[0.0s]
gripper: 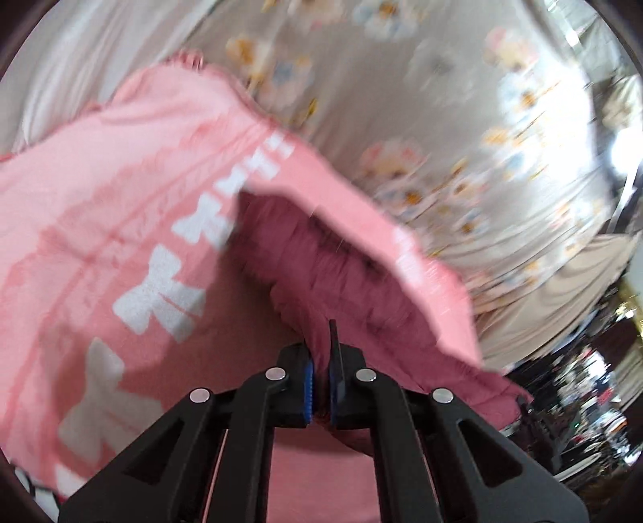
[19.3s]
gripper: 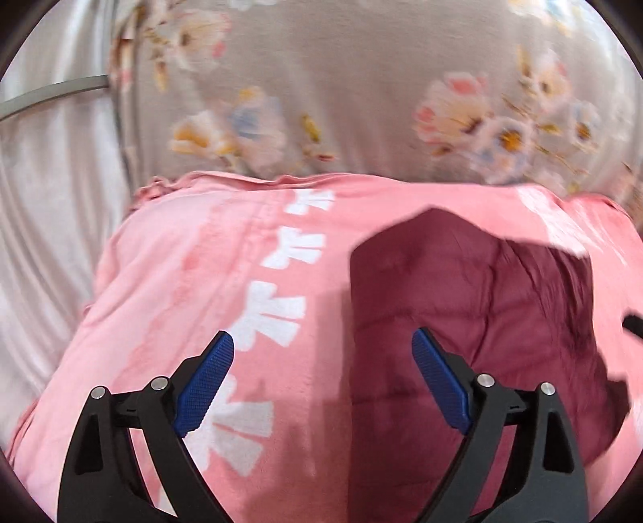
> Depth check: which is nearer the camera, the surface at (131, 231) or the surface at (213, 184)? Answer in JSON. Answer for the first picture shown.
{"result": "surface at (131, 231)"}
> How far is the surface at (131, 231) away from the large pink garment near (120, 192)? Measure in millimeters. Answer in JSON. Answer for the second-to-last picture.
{"result_mm": 73}
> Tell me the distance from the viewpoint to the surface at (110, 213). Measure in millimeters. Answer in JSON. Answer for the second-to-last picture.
{"result_mm": 219}
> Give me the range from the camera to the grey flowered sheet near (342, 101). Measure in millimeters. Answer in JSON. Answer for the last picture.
{"result_mm": 409}
